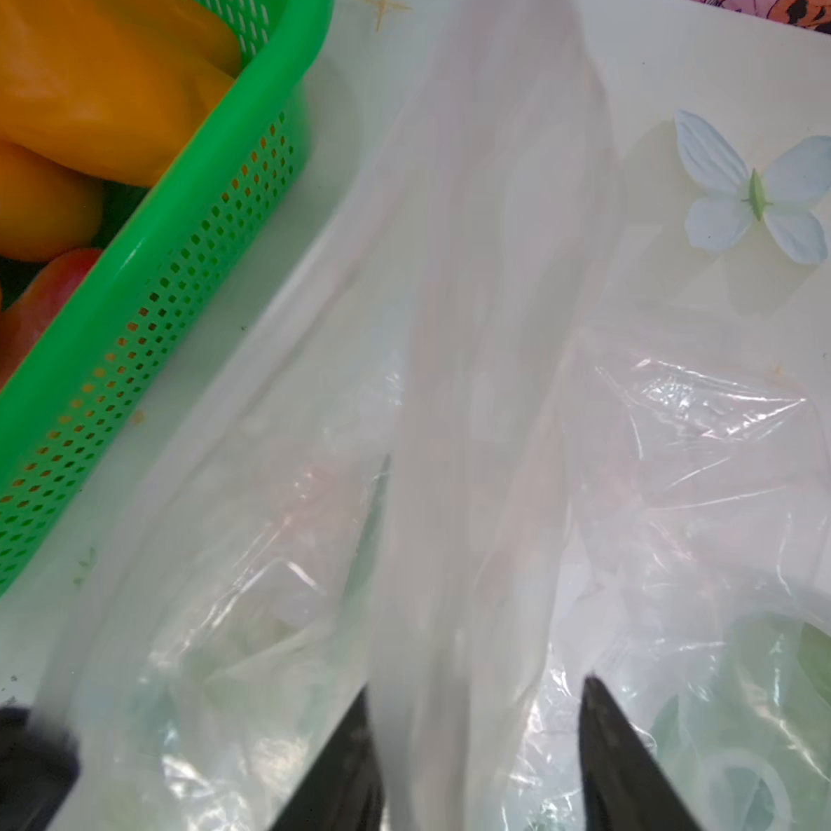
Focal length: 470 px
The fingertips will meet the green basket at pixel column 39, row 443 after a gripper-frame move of one hundred sixty-one millimetres left, eight millimetres up and eighty-six millimetres forward.
